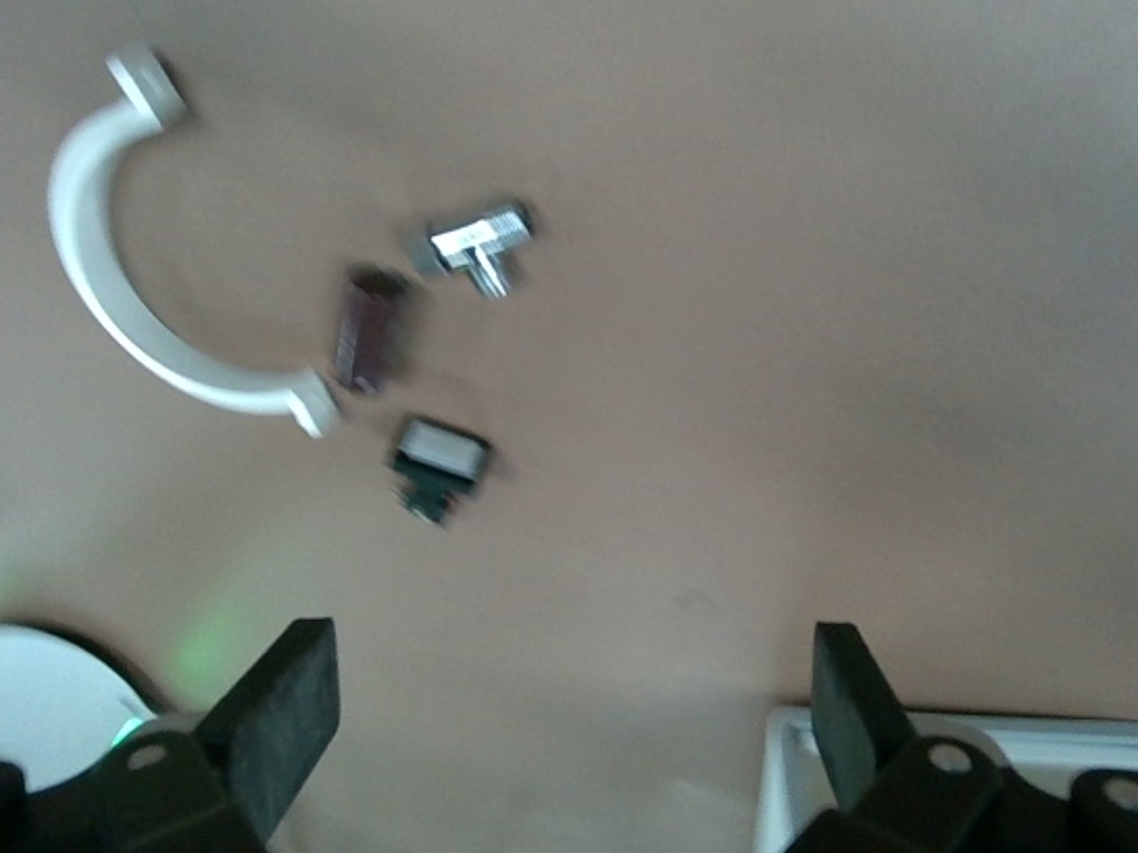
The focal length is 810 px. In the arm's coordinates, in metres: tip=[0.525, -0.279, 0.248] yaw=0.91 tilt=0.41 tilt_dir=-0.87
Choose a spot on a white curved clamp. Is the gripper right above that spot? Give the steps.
White curved clamp: at (109, 282)
Where the gripper would land: (649, 237)
Offset right in the image ~ -0.284 m
Offset up in the image ~ -0.026 m
Image right, in the arm's axes = (cos(yaw), sin(yaw)) = (cos(0.91), sin(0.91)) = (0.614, 0.790)
Image up, in the arm's axes = (-sin(yaw), cos(yaw)) = (-0.790, 0.614)
Move = offset right * image right + offset up * image up = -0.284 * (0.614, 0.790) + (-0.026) * (-0.790, 0.614) = (-0.154, -0.240) m
New position = tip + move = (0.525, -0.279) + (-0.154, -0.240) = (0.371, -0.519) m
Length of the move = sqrt((-0.154)**2 + (-0.240)**2) = 0.285 m
Lined up (within 0.02 m)? 0.285 >= 0.02, so no
